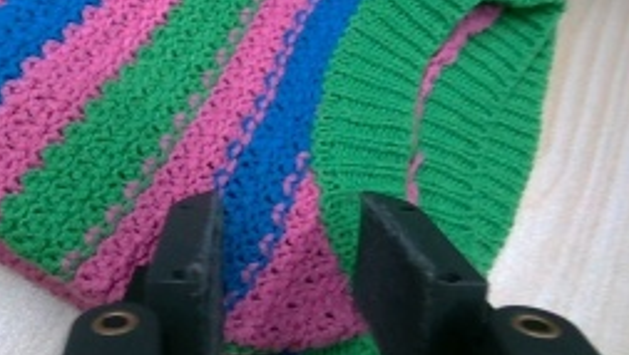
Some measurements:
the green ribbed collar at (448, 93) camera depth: 14.9 centimetres
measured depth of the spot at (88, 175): 11.0 centimetres
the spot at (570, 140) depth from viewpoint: 15.3 centimetres
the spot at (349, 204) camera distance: 10.9 centimetres
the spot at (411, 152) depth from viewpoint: 12.8 centimetres
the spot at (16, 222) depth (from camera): 10.1 centimetres
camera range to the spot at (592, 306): 13.3 centimetres
